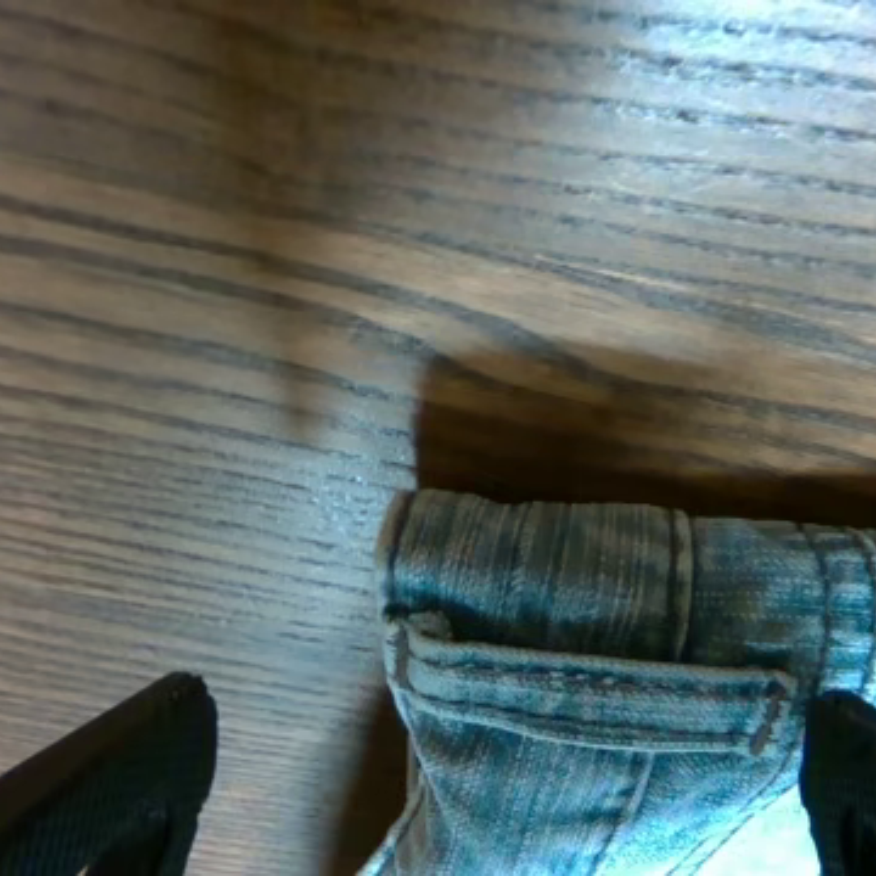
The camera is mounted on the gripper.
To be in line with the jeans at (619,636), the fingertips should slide 0.5 in right.
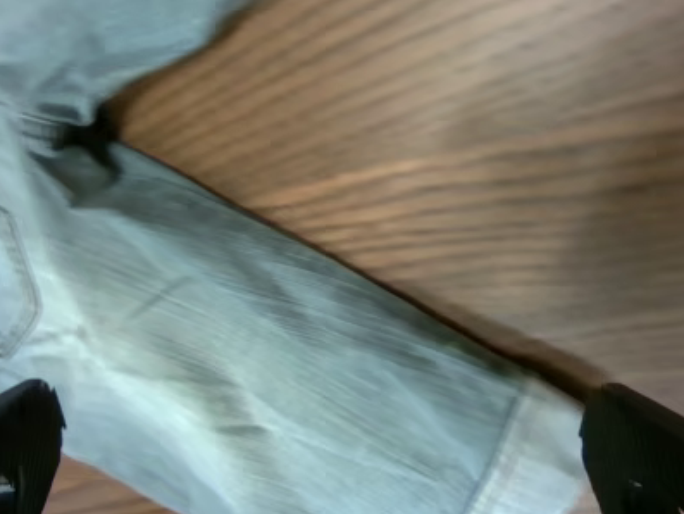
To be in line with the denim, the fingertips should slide 1.0 in left.
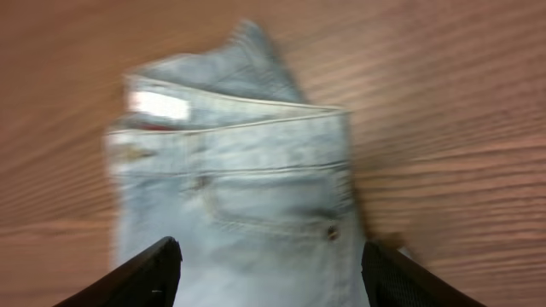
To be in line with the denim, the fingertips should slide 1.3 in left.
